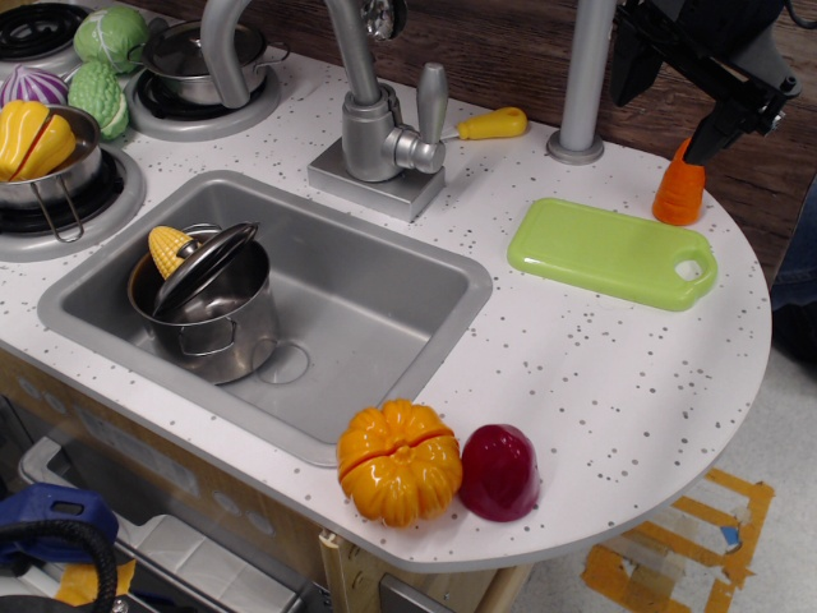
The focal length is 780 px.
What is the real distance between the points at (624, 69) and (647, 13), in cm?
3.1
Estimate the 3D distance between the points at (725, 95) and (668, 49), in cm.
4.0
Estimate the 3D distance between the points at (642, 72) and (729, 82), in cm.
5.7
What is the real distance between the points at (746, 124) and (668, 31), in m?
0.063
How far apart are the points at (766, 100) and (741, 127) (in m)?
0.016
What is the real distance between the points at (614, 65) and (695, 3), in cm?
6.5
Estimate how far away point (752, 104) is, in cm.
37.0
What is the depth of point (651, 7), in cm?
39.6
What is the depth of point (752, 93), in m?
0.369
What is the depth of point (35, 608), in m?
0.263
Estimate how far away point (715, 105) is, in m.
0.378
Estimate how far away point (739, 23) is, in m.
0.354
